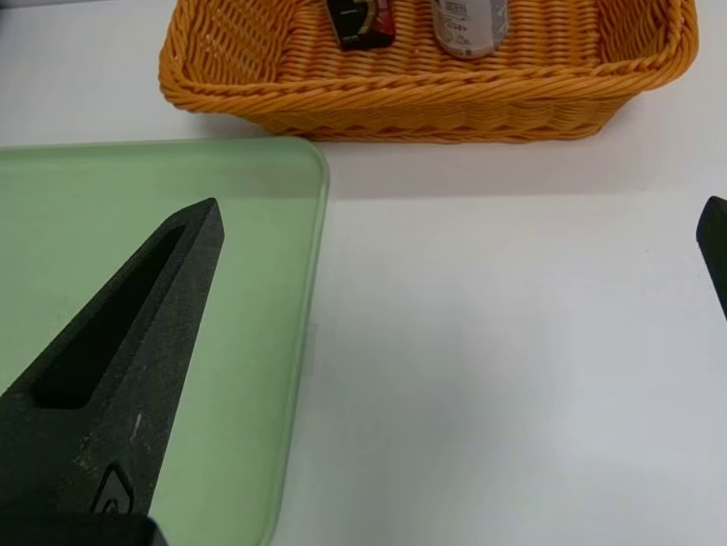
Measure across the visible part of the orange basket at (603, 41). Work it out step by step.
Physical span: about 29.5 cm
Edge pixels: (172, 17), (694, 17)
Apparent span = 694 - 172 = 522 px
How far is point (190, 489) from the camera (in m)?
0.33
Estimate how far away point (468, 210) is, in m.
0.38
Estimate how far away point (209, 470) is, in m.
0.33
